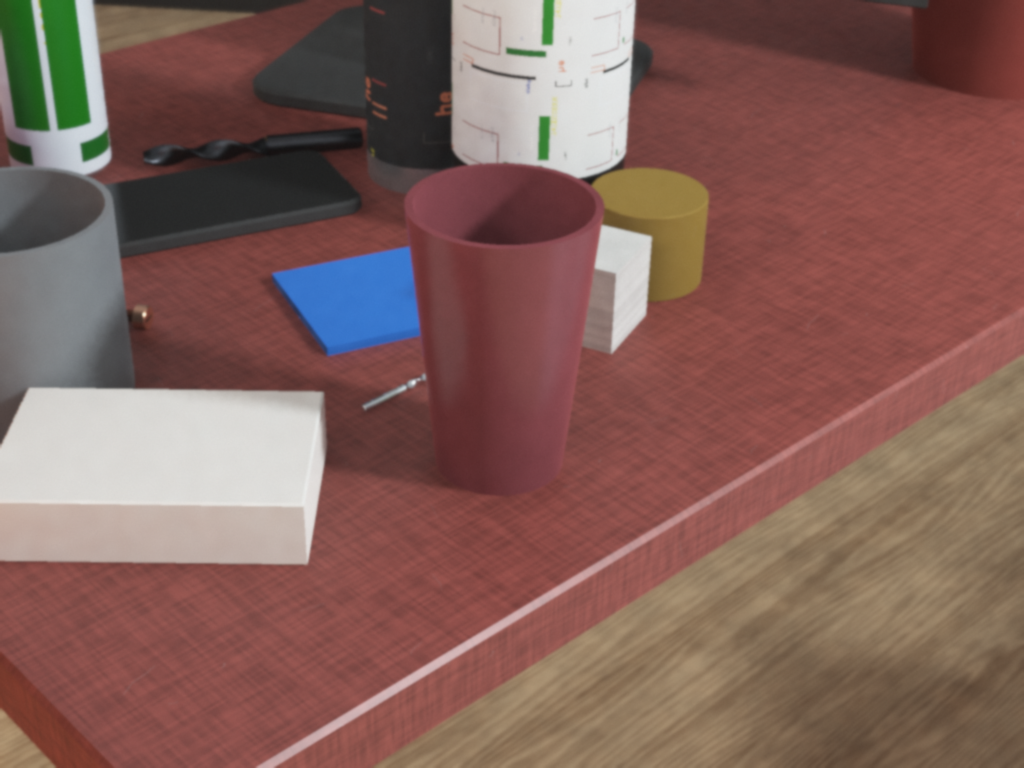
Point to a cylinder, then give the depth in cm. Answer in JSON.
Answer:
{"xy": [662, 219], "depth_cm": 71.9}

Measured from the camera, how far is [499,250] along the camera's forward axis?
1.769ft

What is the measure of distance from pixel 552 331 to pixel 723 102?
436 millimetres

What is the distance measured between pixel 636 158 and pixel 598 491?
1.059 feet

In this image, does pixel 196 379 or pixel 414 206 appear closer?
pixel 414 206

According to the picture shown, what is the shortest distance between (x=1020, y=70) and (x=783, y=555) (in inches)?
44.29

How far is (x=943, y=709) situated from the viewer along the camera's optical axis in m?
1.773

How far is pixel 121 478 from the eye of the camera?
56.5cm

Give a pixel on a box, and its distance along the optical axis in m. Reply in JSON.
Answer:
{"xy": [162, 476], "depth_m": 0.566}

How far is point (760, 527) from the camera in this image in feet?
6.744

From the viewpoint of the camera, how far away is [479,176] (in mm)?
598

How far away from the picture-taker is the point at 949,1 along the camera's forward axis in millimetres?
952

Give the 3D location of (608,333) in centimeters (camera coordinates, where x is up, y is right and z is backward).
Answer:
(2.2, 4.3, -69.6)

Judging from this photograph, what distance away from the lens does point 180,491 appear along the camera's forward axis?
0.559 meters

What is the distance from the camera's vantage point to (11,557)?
565 mm

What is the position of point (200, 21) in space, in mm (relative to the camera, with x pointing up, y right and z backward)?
(849, -729, -3681)

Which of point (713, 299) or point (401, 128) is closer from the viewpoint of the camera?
point (713, 299)

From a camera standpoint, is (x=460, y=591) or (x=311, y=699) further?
(x=460, y=591)

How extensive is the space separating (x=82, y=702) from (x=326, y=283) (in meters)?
0.283
